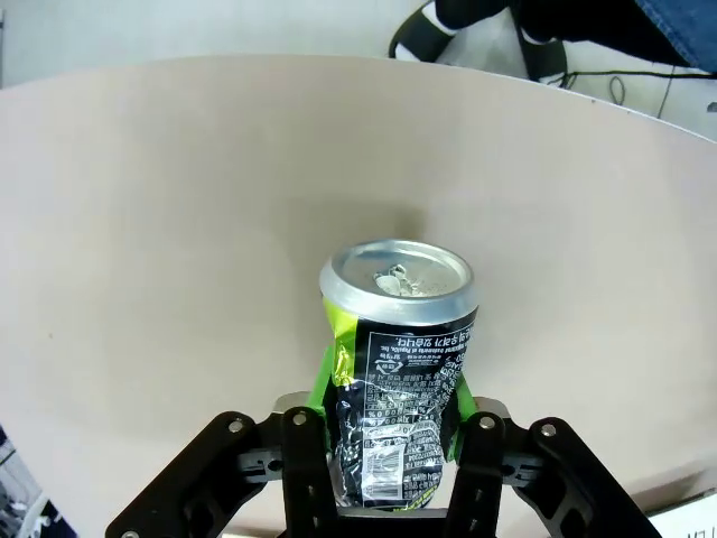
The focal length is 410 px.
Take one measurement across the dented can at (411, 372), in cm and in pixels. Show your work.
True span: about 3.8 cm
Edges: (332, 379), (461, 369)
Span in pixels = sqrt((461 - 332)^2 + (379 - 369)^2) = 129 px
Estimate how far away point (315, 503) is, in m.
0.078
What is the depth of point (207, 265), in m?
0.172
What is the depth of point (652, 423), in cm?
24.8
